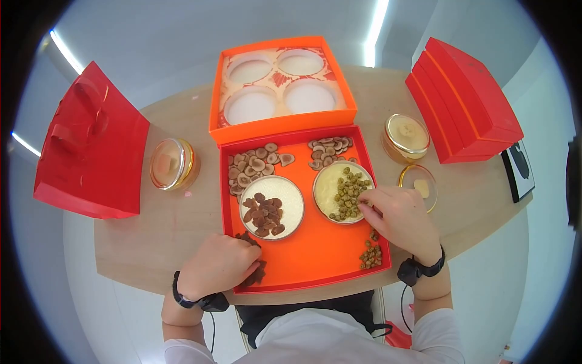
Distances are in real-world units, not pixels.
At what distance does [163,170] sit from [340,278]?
431mm

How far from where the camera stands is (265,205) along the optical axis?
1.067ft

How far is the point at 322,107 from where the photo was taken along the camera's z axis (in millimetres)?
390

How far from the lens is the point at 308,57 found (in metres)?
0.43

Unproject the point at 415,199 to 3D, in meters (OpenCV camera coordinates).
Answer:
(0.178, 0.025, 0.235)

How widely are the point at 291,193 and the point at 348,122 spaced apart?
0.596ft

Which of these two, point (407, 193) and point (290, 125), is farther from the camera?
point (290, 125)

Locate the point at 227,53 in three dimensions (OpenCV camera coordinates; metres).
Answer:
(-0.183, -0.348, 0.395)

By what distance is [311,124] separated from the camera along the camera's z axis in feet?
1.14

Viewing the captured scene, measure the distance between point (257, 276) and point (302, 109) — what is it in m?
0.36

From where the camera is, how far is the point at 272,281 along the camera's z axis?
319 mm

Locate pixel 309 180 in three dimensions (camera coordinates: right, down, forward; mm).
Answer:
(27, -4, 372)

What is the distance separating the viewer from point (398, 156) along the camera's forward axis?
0.38m

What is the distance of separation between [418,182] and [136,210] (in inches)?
27.68

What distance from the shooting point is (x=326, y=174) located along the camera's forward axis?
1.115 feet

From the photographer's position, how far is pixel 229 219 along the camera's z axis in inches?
14.23

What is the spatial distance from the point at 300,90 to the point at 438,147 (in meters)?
0.39

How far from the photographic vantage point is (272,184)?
342mm

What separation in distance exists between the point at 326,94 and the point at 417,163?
276 millimetres
